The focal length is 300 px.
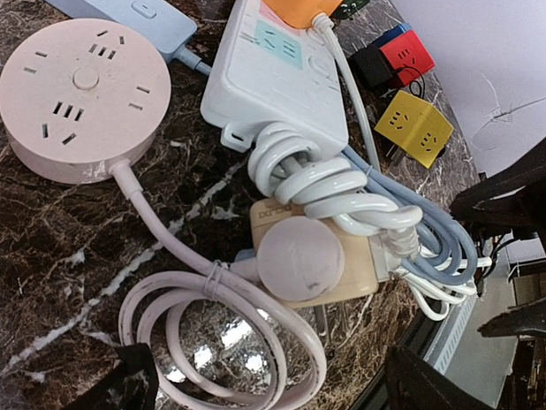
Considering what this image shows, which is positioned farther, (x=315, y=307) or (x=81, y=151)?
(x=315, y=307)

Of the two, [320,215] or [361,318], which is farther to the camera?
[361,318]

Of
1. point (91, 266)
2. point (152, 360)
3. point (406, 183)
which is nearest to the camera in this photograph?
point (152, 360)

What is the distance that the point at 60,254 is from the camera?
0.133 metres

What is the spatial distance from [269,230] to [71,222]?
0.109 meters

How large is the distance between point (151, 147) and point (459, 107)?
734 mm

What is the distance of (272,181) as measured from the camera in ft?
0.438

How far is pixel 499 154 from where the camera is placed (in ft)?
2.010

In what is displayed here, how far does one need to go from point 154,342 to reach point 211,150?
130mm

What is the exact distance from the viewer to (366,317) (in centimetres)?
25.7

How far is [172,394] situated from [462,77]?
2.626ft

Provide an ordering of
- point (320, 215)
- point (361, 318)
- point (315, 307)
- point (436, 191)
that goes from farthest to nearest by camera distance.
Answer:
point (436, 191), point (361, 318), point (315, 307), point (320, 215)

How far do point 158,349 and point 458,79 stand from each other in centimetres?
78.7

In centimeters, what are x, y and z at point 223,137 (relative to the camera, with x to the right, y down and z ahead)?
(-2.4, -3.3, 14.5)

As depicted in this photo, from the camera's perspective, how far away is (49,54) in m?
0.119

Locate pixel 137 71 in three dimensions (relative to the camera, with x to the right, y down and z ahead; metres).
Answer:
(-0.077, -0.076, 0.149)

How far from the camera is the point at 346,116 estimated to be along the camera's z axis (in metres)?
0.310

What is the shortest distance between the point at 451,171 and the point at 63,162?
549 millimetres

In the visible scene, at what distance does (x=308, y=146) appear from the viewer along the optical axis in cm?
13.5

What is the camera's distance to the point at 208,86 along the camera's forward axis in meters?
0.138

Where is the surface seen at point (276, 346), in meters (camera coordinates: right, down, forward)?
(0.002, 0.062, 0.123)

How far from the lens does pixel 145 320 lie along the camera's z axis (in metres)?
0.133

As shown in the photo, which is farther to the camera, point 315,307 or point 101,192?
point 315,307
